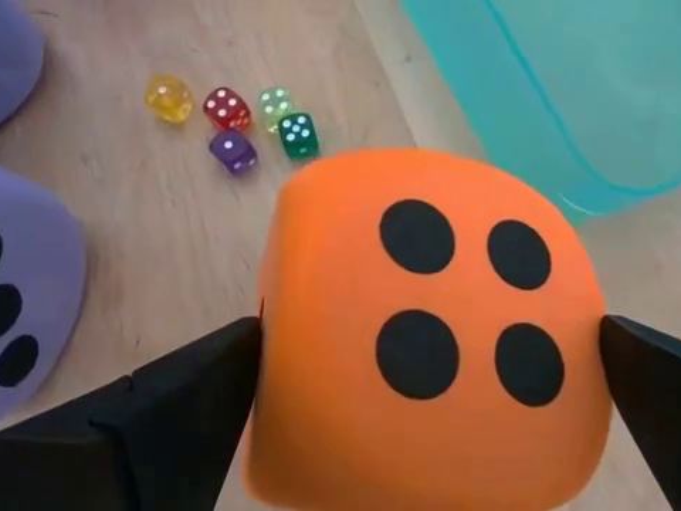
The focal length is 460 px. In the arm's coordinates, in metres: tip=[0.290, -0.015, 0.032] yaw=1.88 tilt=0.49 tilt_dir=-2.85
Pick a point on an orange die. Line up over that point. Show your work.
Orange die: at (423, 327)
Spot straight below the gripper: (428, 337)
Error right in the picture ≈ -0.003 m
Error up in the picture ≈ 0.003 m
Picture right, in the arm's axes = (cos(yaw), sin(yaw)) = (cos(1.88), sin(1.88)) = (-0.304, 0.953)
Picture up, in the arm's axes = (-sin(yaw), cos(yaw)) = (-0.953, -0.304)
Move = error right × picture right + error up × picture up = -0.003 × (-0.304, 0.953) + 0.003 × (-0.953, -0.304) = (-0.002, -0.004) m
Target = tip + move = (0.290, -0.015) + (-0.002, -0.004) = (0.288, -0.019) m
Length of the move = √((-0.002)² + (-0.004)²) = 0.004 m
Lined up before moving (within 0.02 m)? 0.004 < 0.02, so yes
